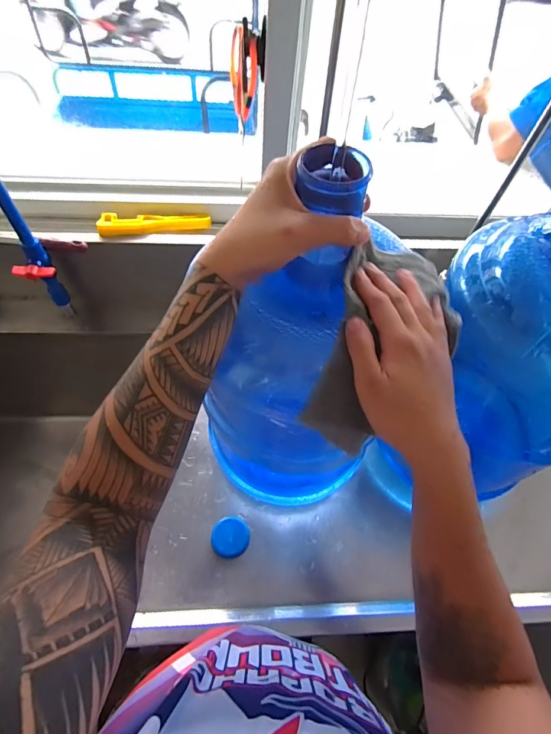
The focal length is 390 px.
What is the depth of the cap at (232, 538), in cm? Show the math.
Endpoints: (230, 516), (230, 559)
Actual size ≈ 6.5 cm
Apparent size = 559 − 516 = 43 px
Distance = focal length × actual size ÷ apparent size = 390 × 6.5 ÷ 43 = 59.0 cm
